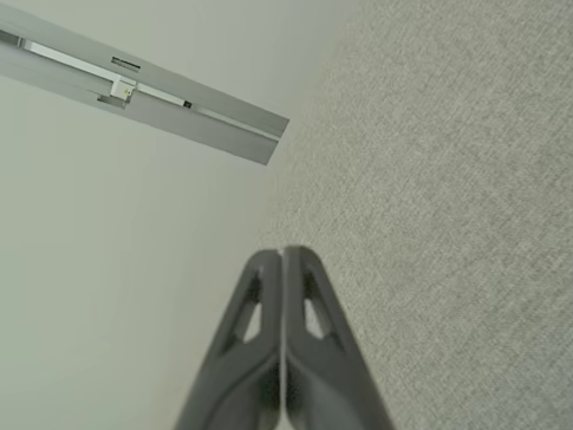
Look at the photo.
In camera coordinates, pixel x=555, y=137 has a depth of 19.8 centimeters.
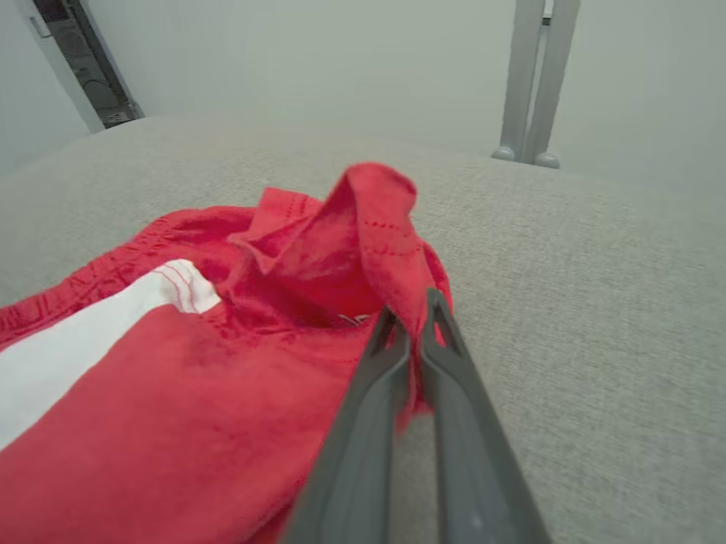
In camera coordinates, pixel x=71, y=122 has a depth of 80.1 centimeters.
